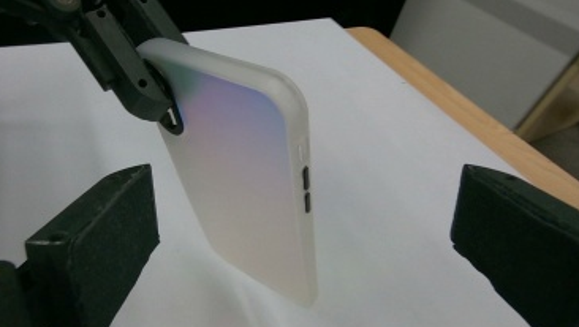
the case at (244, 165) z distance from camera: 129 millimetres
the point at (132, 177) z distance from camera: 81 millimetres
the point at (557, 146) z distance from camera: 1538 millimetres
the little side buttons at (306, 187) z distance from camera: 122 millimetres
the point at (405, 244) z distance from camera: 295 millimetres
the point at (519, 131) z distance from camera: 1387 millimetres
